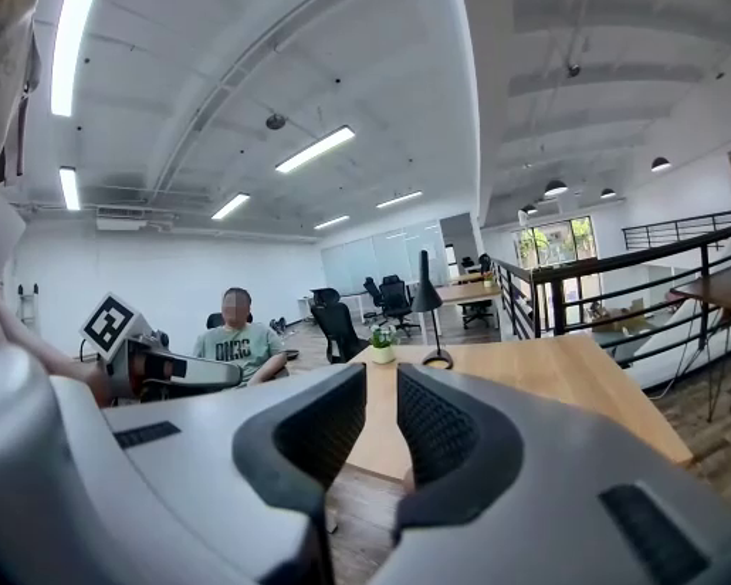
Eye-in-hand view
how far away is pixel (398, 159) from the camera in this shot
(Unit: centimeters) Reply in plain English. Pixel (398, 159) lies at roughly 408.8 cm from the camera.
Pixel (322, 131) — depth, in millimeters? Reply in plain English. The estimated depth of pixel (322, 131) from the camera is 2856 mm.
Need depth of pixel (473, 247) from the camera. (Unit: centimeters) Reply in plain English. The camera sees pixel (473, 247) at a depth of 523.5 cm.
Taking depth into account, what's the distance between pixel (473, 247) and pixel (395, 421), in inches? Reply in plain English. Pixel (473, 247) and pixel (395, 421) are 221.9 in apart.
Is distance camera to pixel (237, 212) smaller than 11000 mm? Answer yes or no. yes
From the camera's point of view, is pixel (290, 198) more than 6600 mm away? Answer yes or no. no
